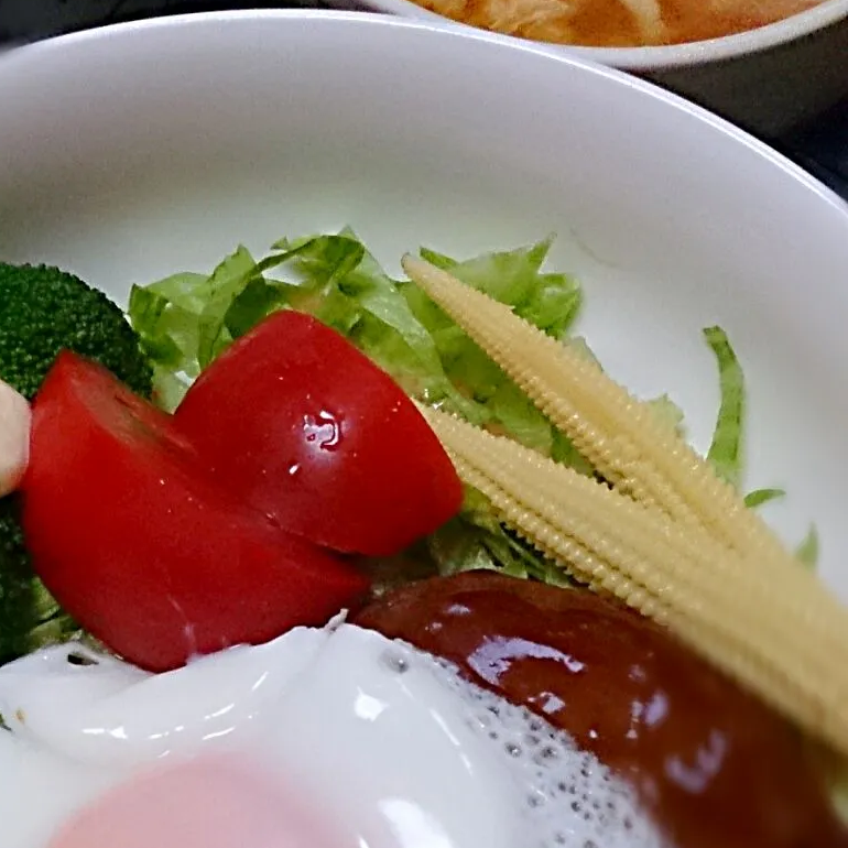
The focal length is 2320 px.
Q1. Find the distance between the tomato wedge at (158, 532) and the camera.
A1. approximately 28.8 centimetres

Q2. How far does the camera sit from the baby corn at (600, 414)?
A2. approximately 30.0 centimetres

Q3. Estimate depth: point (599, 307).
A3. approximately 31.9 centimetres

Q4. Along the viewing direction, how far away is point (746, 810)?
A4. approximately 27.0 centimetres

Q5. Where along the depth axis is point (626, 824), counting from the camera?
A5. approximately 26.8 centimetres

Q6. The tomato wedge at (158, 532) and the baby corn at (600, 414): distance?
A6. approximately 6.0 centimetres

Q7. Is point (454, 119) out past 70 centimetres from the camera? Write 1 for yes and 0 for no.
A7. 0

